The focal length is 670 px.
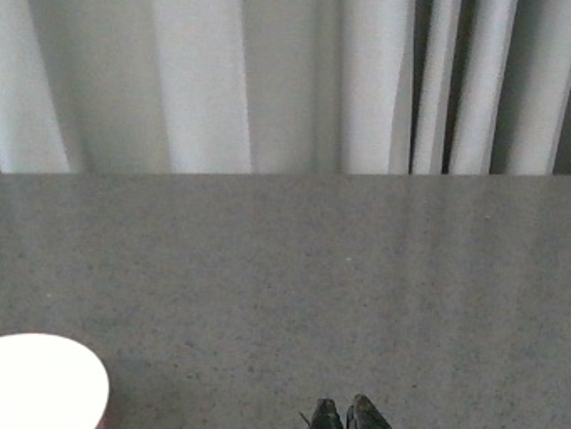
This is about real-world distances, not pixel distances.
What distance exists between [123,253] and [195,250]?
61 mm

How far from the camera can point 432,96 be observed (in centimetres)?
65.3

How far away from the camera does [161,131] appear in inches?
27.93

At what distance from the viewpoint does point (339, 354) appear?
457 mm

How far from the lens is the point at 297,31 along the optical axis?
0.639 m

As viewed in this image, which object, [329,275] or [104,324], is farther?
[329,275]

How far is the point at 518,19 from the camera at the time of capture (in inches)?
24.83

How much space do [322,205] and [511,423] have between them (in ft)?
0.987

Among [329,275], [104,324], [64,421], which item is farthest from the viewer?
[329,275]

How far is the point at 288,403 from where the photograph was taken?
0.417m

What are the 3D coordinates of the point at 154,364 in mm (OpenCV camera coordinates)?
(-89, 103, 450)

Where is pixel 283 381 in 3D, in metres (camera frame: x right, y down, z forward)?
(-0.001, 0.110, 0.434)

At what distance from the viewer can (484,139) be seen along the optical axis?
68.0 cm

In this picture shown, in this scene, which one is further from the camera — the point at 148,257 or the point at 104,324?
the point at 148,257

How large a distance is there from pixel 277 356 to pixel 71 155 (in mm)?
371

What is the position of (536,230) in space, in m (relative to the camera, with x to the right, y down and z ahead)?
(0.228, 0.015, 0.604)

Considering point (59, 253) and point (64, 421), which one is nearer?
point (64, 421)

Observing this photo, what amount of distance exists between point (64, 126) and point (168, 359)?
336mm

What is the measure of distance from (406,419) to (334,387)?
0.052 meters

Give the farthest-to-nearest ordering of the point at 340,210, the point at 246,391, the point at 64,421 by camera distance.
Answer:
the point at 340,210, the point at 246,391, the point at 64,421

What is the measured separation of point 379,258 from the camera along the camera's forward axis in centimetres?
56.3

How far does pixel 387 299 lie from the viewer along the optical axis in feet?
1.681

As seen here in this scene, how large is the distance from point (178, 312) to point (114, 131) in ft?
0.944
